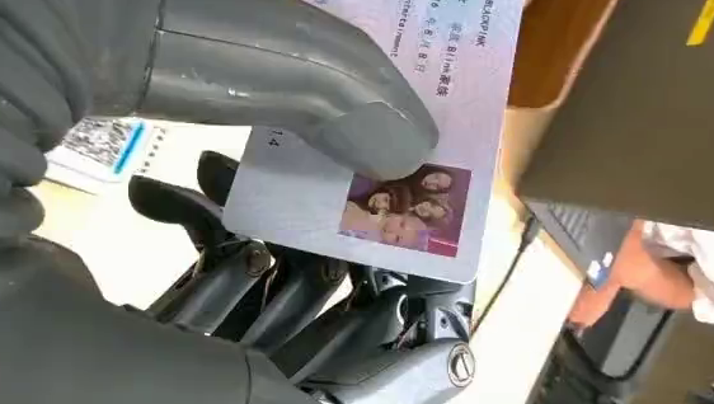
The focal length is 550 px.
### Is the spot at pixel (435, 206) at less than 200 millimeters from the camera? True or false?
True

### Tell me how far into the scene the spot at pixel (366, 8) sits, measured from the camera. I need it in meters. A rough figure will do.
0.13 meters

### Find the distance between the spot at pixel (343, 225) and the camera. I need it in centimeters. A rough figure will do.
12 centimeters

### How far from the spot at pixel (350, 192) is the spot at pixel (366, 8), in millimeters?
47 millimeters

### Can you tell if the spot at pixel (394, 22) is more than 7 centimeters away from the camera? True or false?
True

